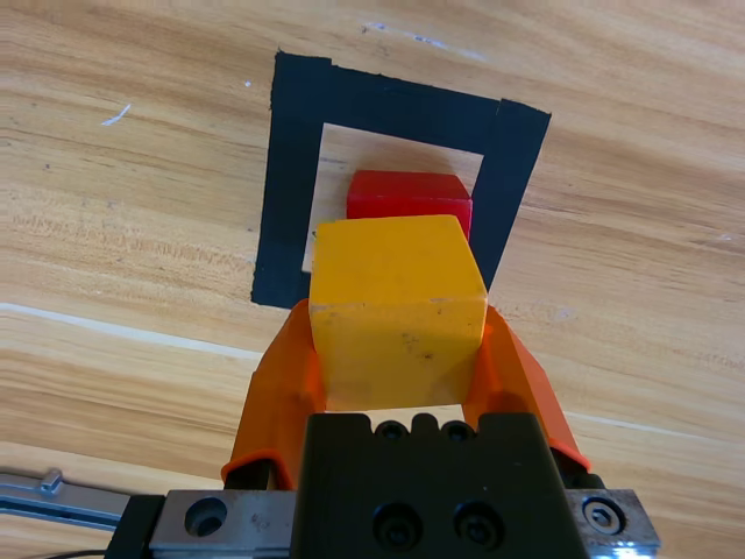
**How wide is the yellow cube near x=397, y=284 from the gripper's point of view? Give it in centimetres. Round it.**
I'd put it at 4 cm.

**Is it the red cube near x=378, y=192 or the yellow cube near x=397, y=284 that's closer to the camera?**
the yellow cube

